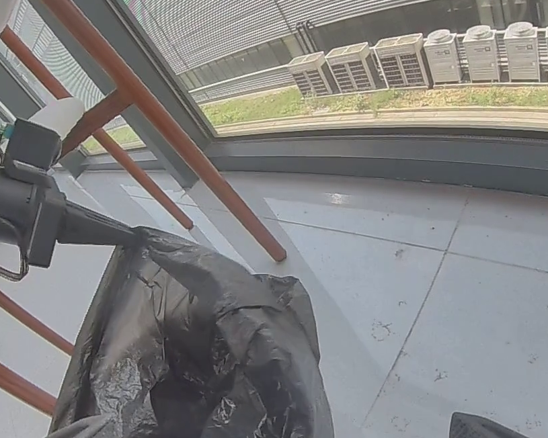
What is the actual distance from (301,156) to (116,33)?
0.604 m

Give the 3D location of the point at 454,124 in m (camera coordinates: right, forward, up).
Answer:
(0.321, 0.574, 0.174)

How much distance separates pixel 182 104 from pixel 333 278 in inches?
28.43

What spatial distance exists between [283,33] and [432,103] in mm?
320

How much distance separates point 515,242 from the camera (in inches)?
17.02

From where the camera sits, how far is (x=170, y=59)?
922mm

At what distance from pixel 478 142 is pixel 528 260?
0.223 meters

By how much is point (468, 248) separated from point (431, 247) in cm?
5.7

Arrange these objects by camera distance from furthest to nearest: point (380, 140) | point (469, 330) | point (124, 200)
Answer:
point (124, 200) → point (380, 140) → point (469, 330)

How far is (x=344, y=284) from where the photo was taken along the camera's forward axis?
0.535 m

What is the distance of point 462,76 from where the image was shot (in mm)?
510

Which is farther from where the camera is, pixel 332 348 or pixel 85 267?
pixel 85 267

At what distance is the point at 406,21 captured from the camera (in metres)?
0.503

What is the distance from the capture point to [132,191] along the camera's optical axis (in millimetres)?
1318

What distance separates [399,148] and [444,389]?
1.383ft

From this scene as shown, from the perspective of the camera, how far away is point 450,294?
43.4cm

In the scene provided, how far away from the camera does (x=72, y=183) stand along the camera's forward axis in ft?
6.657

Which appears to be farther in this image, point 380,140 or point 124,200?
point 124,200

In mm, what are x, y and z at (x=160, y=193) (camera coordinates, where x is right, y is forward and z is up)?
(-270, 814, 62)

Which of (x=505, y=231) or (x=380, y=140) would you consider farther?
(x=380, y=140)

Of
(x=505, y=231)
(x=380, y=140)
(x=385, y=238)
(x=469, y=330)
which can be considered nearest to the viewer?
(x=469, y=330)

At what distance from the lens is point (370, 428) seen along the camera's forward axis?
365 mm

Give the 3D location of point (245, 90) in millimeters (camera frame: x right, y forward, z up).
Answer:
(-71, 854, 322)
